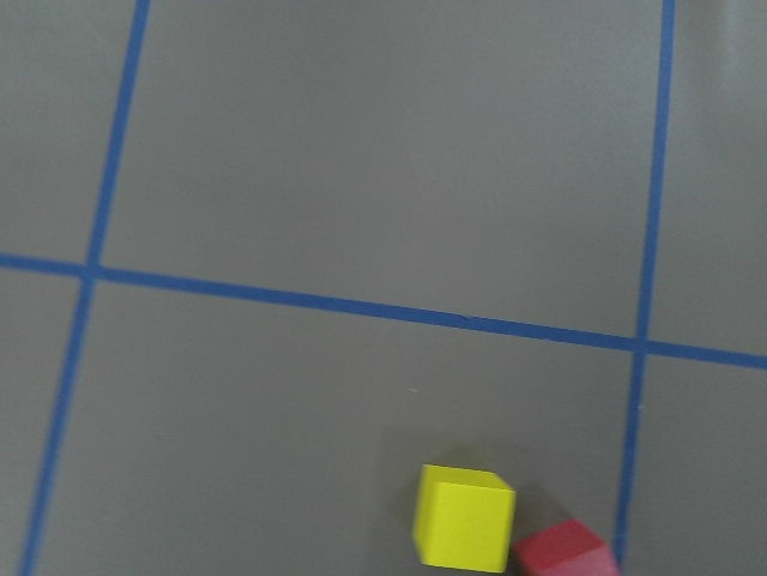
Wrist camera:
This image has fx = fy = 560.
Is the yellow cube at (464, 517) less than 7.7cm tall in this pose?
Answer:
yes
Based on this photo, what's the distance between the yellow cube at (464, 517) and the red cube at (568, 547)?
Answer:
~7.6cm
